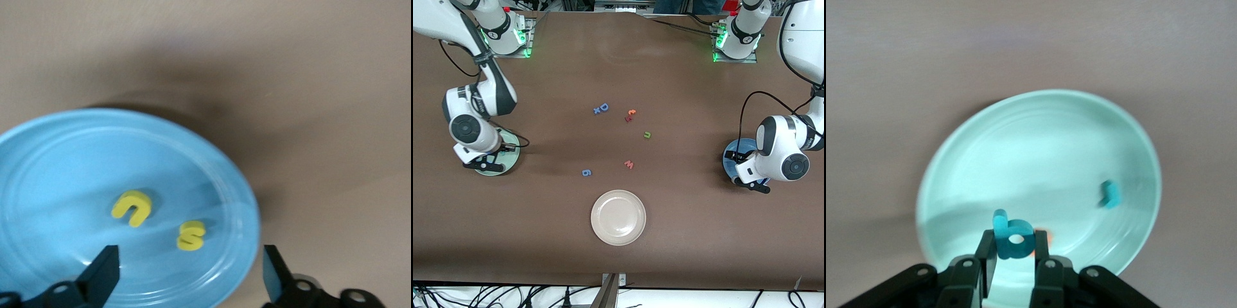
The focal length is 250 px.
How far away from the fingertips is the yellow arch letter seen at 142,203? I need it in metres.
0.048 m
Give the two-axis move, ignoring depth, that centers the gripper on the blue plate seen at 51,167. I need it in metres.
0.093 m left, then 0.055 m up
